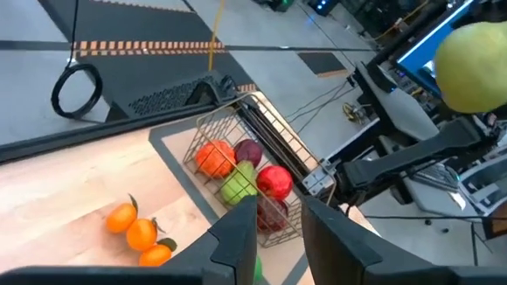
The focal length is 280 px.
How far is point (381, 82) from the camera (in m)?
1.317
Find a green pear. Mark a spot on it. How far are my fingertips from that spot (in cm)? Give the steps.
Where the fingertips would meet: pixel (278, 209), depth: about 11.0 cm
Green pear: pixel (479, 55), depth: about 22.7 cm
Forward = object depth - fingertip depth = 22.7 - 11.0 = 11.7 cm
Right of the fingertips: about 17.4 cm
Down from the fingertips: about -10.4 cm
Straight-line distance = sqrt(forward^2 + right^2 + down^2) = sqrt(11.7^2 + 17.4^2 + (-10.4)^2) = 23.4 cm
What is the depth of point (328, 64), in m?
4.360
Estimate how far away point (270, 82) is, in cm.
294.1
